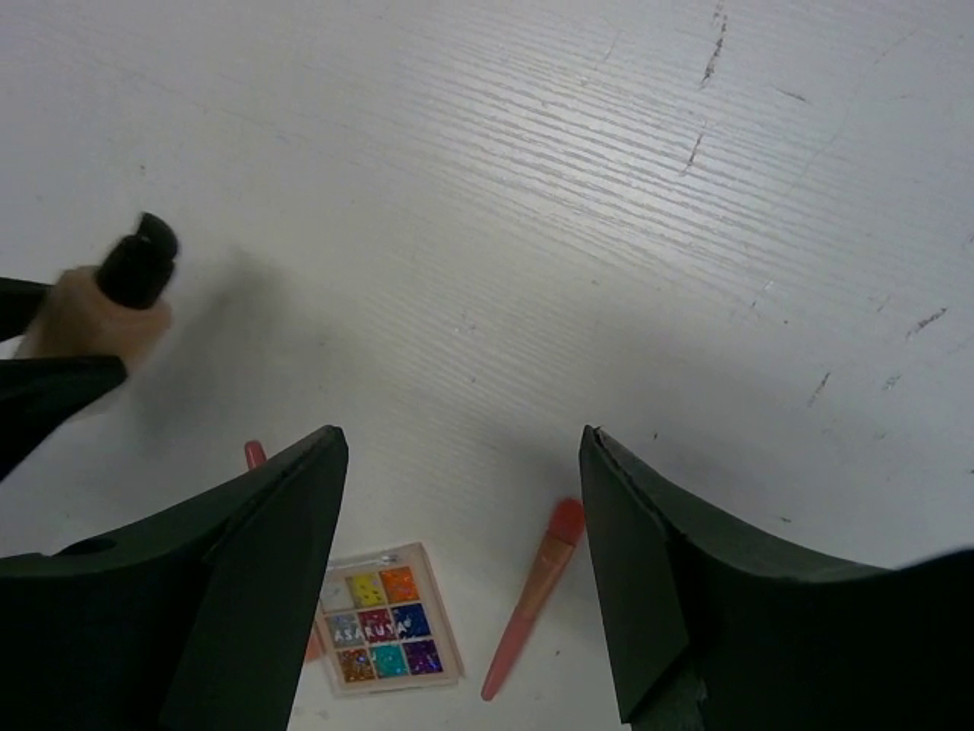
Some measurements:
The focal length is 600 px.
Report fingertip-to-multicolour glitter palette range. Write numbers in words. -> Seven inches.
